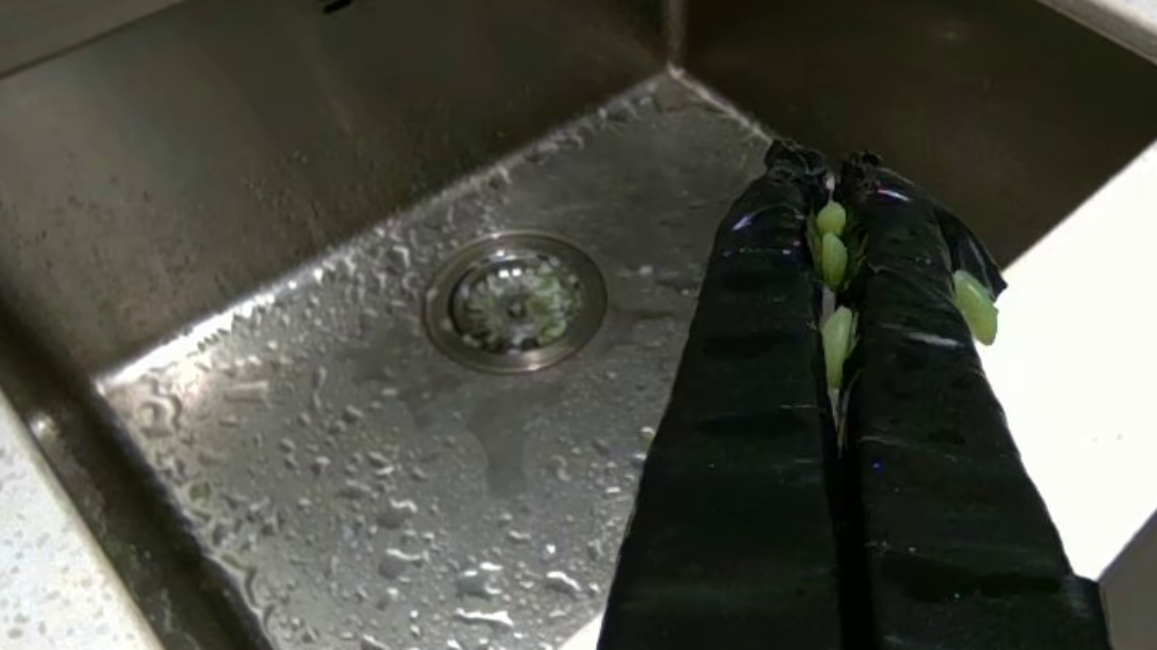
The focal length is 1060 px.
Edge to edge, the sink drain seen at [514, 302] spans 11.2 cm.
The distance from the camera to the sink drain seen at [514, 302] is 66.7 cm.
